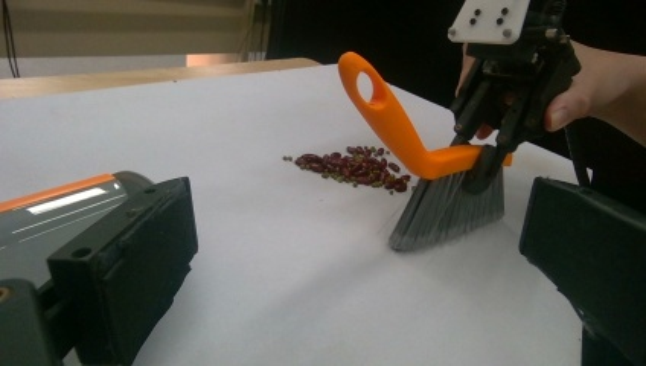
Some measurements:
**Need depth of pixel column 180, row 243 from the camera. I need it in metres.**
Roughly 0.085m

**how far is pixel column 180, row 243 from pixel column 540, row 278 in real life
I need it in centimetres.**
Roughly 28.7cm

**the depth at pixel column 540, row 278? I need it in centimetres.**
Roughly 26.6cm

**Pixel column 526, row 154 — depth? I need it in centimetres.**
Roughly 50.9cm

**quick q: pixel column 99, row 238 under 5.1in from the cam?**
Yes

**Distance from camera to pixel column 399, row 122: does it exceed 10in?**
No

